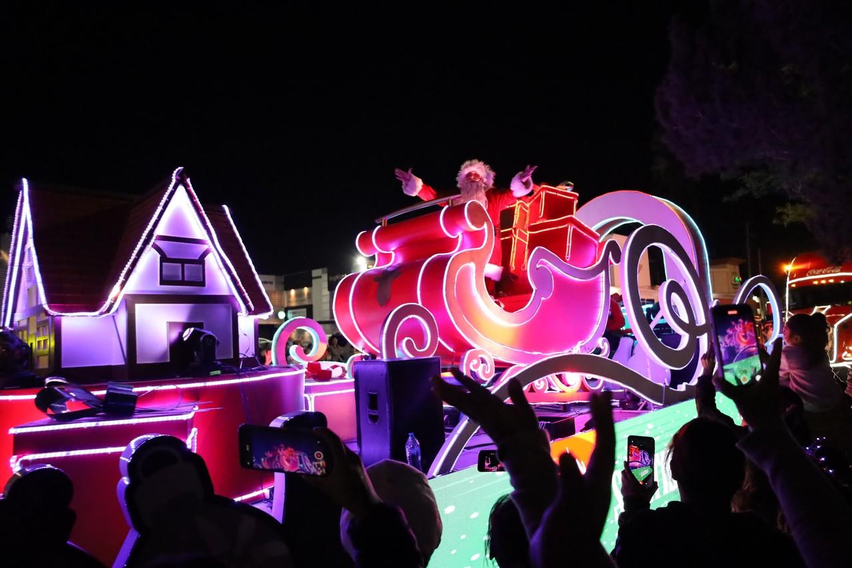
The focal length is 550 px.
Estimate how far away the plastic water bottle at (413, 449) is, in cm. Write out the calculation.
Edge pixels: (411, 432), (414, 468)
True span ~ 27.2 cm
Apparent span = sqrt((414 - 411)**2 + (468 - 432)**2) = 36 px
Distance from the camera = focal length * true span / apparent span = 550 * 27.2 / 36 = 415.6 cm
